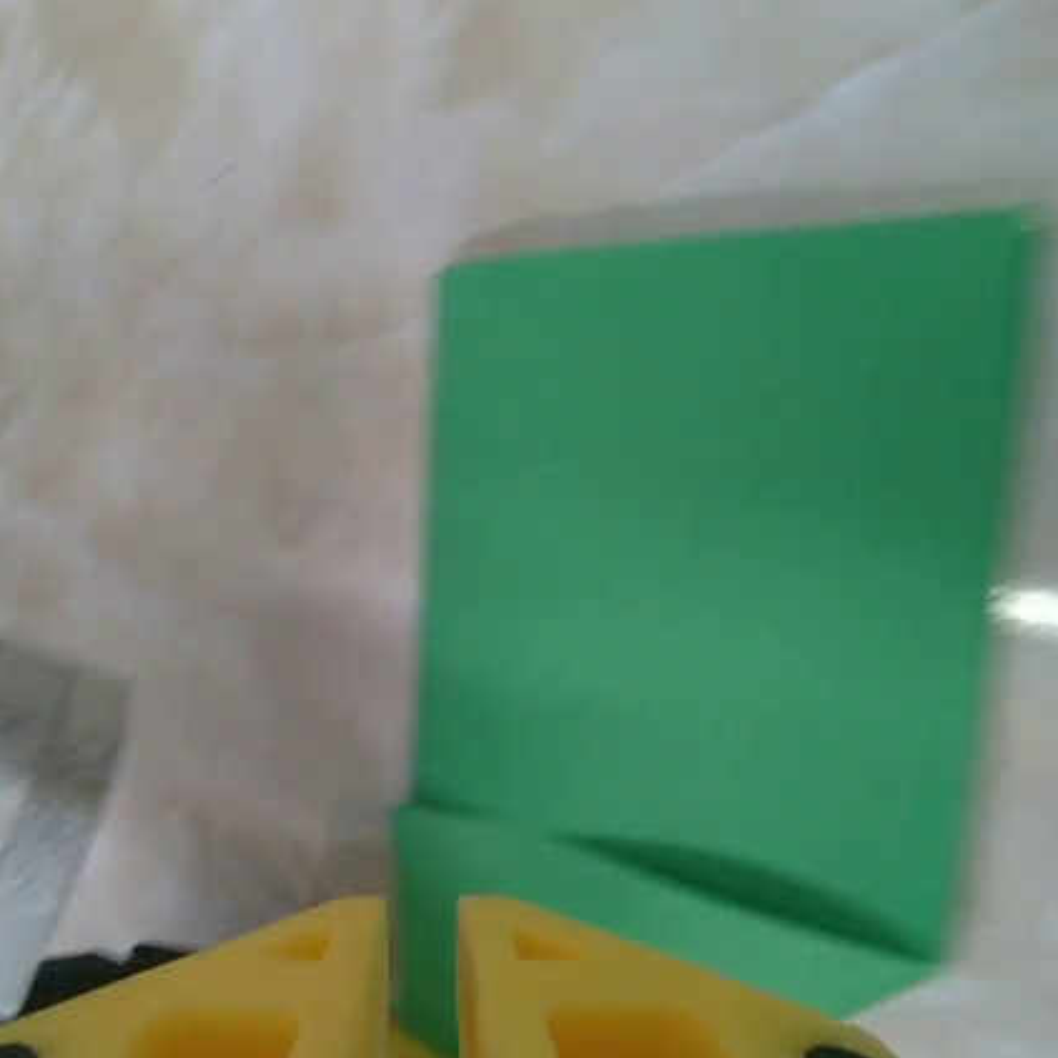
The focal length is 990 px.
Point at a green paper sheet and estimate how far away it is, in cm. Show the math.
Location: (723, 460)
Endpoints: (430, 560), (985, 603)
Apparent size = √((985 − 430)² + (603 − 560)²) = 557 px
Real size ≈ 9.1 cm
Distance from the camera = focal length × real size ÷ apparent size = 990 × 9.1 ÷ 557 = 16.2 cm
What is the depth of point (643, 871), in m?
0.157
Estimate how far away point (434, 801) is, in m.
0.184
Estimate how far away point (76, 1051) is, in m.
0.063
